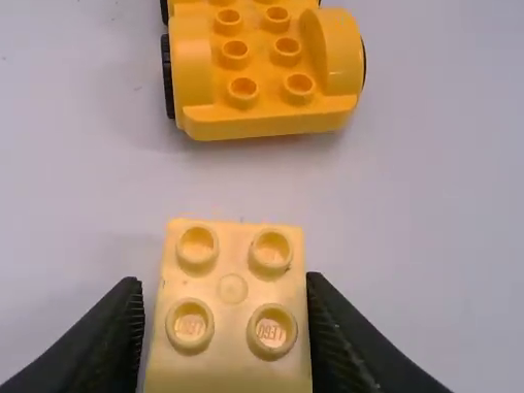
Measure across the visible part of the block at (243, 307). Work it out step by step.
Physical span ≈ 3.1 cm
Edges: (155, 307), (306, 307)
Span in pixels = 306 - 155 = 151 px
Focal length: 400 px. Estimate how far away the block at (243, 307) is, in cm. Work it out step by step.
Depth = focal length · physical span / span in pixels = 400 · 3.1 / 151 = 8.2 cm
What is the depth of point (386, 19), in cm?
17.0
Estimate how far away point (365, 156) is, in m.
0.13
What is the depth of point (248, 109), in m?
0.11
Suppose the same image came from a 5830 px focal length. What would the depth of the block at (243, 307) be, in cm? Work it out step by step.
Depth = focal length · physical span / span in pixels = 5830 · 3.1 / 151 = 119.7 cm
